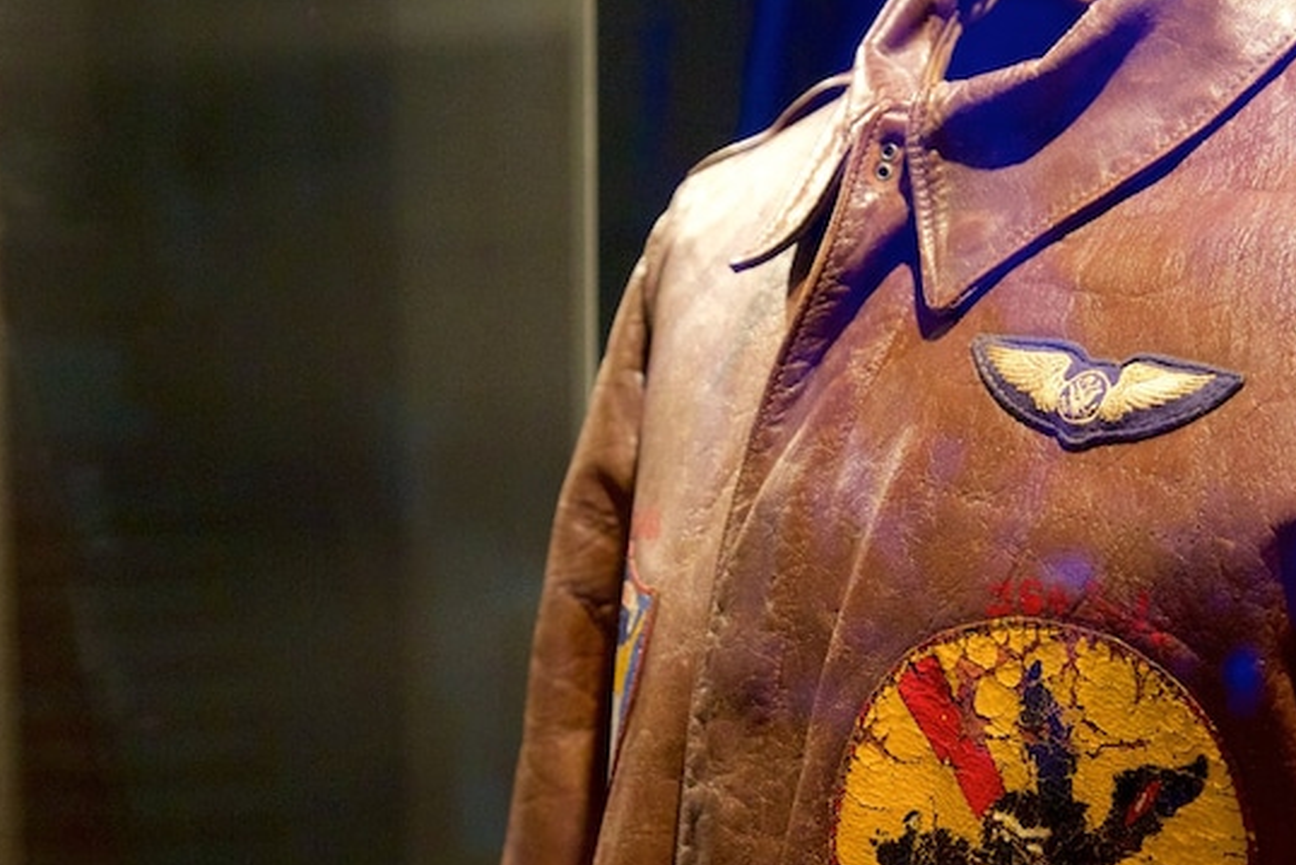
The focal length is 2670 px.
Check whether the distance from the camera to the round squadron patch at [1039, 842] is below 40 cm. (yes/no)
no
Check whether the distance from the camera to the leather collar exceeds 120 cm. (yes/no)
no
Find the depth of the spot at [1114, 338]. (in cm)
It's roughly 75.8 cm from the lens.
